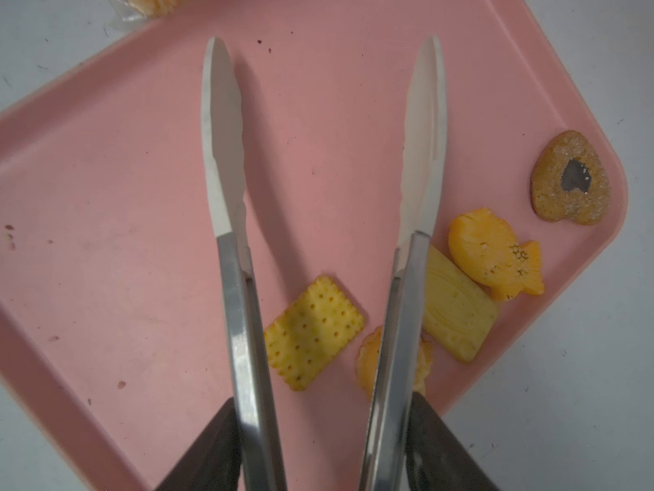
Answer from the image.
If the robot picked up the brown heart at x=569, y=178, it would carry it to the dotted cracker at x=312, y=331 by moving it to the left in the frame.
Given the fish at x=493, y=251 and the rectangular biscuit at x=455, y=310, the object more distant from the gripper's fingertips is the fish.
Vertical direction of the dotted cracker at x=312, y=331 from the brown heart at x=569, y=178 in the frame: down
